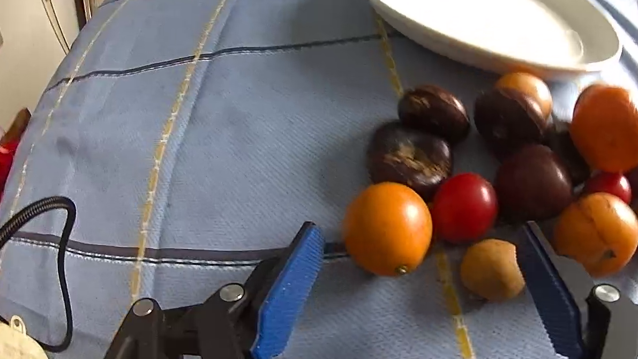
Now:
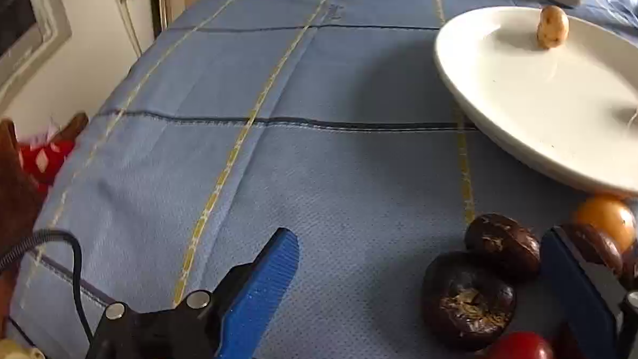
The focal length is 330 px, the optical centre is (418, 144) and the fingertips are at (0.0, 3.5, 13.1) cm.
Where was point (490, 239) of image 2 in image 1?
[416, 99]
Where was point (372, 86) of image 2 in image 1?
[303, 15]
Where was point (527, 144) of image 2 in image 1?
[446, 35]
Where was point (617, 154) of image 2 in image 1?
[529, 42]
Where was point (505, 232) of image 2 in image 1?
[429, 93]
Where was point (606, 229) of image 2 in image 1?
[524, 90]
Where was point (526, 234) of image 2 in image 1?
[448, 94]
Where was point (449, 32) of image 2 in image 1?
out of view
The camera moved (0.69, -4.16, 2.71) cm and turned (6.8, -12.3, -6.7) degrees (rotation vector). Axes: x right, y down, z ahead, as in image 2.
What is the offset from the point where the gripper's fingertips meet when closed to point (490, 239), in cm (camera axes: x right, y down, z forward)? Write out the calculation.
In image 1: (416, 99)
Lens distortion: small
Corrected for the turn = (416, 99) rotated by (-6.8, 12.3, 6.7) degrees = (491, 142)
Disparity in y = 142 - 239 = -97 px
Pixels from centre = 142 - 144 = -2 px
Depth = (focal length × move down - pixels from centre × move ahead) / disparity = (330 × (-4.16) - (-2) × 2.71) / (-97) = (-1372.8 - (-5.42)) / (-97) = -1367.38 / (-97) = 14.1 cm
Right of the camera ≈ 3.2 cm
Down from the camera ≈ 4.2 cm
Offset = (right, down, depth) - fingertips = (3.2, 4.2, 14.1) - (0.0, 3.5, 13.1) = (3.2, 0.7, 1.0) cm
Would closing now pinch that exact spot? maybe
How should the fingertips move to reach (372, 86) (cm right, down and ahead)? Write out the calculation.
In image 1: (303, 15)
Lens distortion: too large to triangulate
Depth ≈ 26.3 cm
Right of the camera = (x - centre x) × depth / focal length = (372 - 418) × 26.3 / 330 = -3.7 cm
Down from the camera = (y - centre y) × depth / focal length = (86 - 144) × 26.3 / 330 = -4.6 cm
Offset = (right, down, depth) - fingertips = (-3.7, -4.6, 26.3) - (0.0, 3.5, 13.1) = (-3.7, -8.1, 13.2) cm
Would closing now pinch that exact spot? no
